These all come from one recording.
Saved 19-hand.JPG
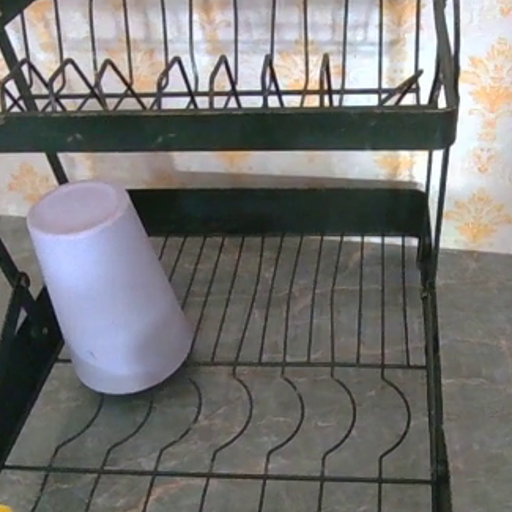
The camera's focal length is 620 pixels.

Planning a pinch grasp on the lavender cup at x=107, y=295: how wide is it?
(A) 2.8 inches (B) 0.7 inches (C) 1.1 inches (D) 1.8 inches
(A) 2.8 inches
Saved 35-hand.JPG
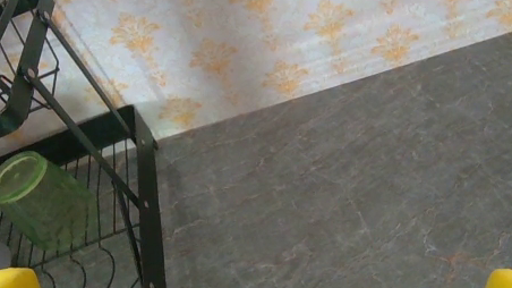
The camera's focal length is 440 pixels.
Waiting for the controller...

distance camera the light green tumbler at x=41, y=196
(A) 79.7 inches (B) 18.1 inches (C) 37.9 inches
(B) 18.1 inches
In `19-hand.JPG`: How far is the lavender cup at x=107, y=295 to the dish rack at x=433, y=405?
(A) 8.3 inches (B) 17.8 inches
(A) 8.3 inches
